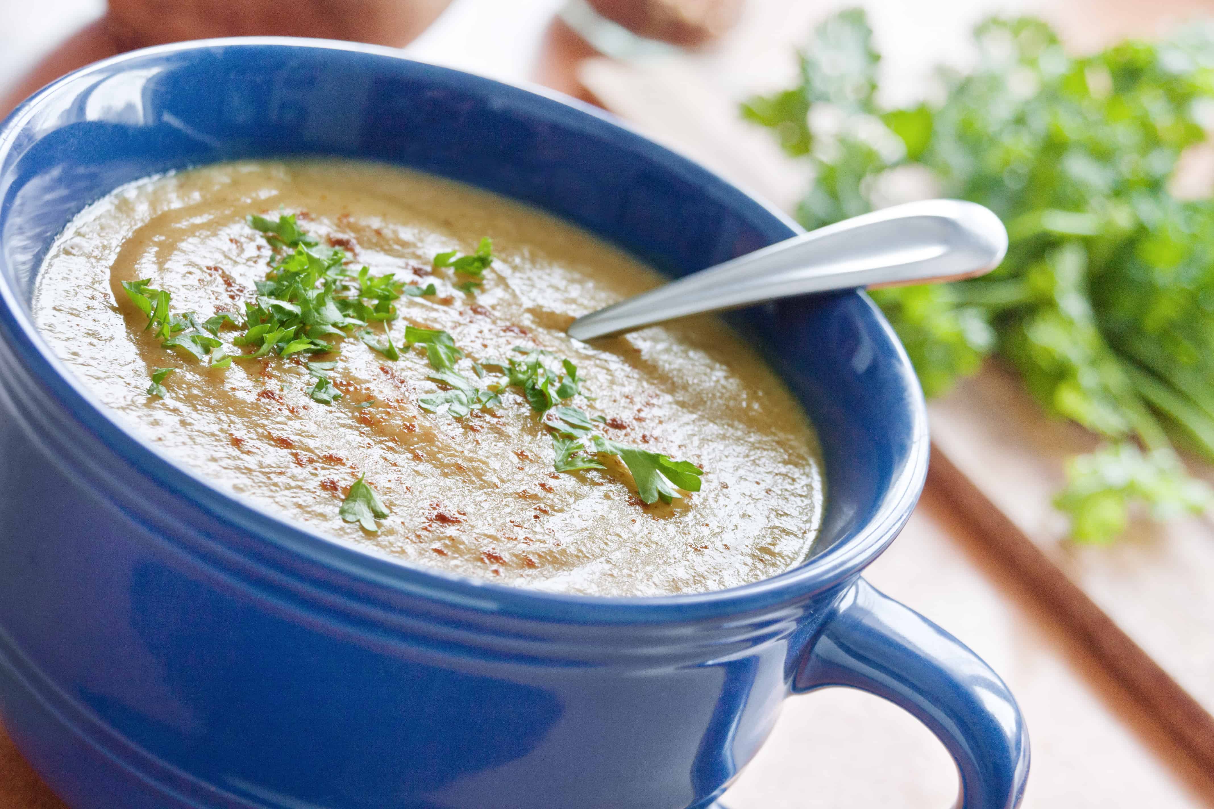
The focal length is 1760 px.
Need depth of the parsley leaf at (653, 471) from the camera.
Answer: It's roughly 21.6cm from the lens.
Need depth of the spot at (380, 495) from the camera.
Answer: It's roughly 19.8cm from the lens.
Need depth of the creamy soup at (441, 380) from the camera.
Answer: It's roughly 22.1cm from the lens.
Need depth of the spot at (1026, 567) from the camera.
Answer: It's roughly 29.3cm from the lens.
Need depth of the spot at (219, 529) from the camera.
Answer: It's roughly 16.0cm from the lens.
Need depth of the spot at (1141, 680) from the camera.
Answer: It's roughly 27.7cm from the lens.
